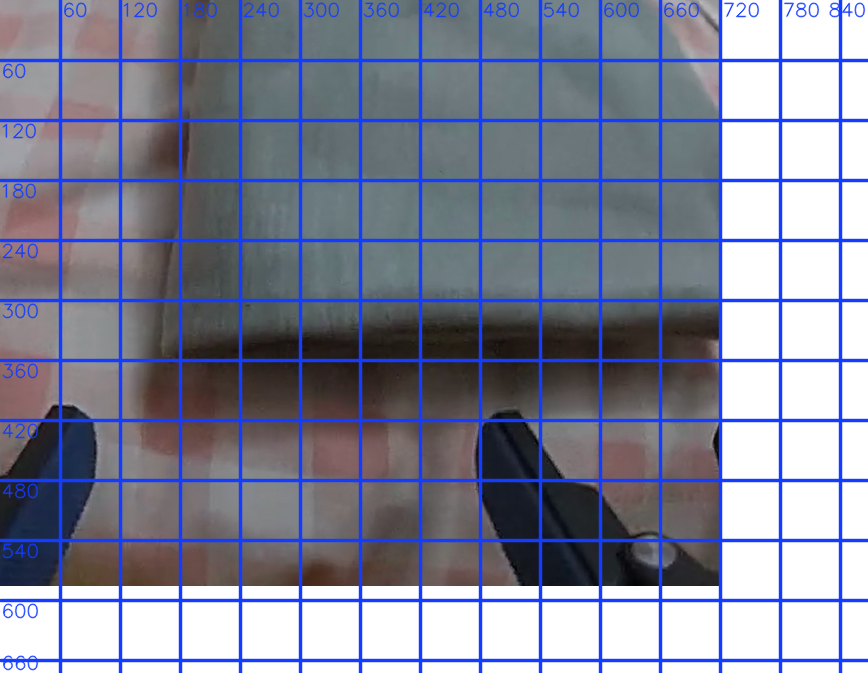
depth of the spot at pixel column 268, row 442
about 13.3 centimetres
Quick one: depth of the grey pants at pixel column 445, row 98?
about 14.5 centimetres
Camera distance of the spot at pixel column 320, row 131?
about 12.9 centimetres
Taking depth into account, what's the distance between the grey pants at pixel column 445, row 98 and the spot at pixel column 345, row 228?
about 4.6 centimetres
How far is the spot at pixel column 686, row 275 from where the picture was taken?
about 14.3 centimetres
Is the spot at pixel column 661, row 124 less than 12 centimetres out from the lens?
no
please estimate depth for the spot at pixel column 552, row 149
about 15.0 centimetres
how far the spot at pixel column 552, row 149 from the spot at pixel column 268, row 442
about 9.5 centimetres
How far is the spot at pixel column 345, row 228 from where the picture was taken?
about 12.2 centimetres
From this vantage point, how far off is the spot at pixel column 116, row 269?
about 13.5 centimetres
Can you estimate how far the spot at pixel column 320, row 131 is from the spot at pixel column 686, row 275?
about 9.3 centimetres
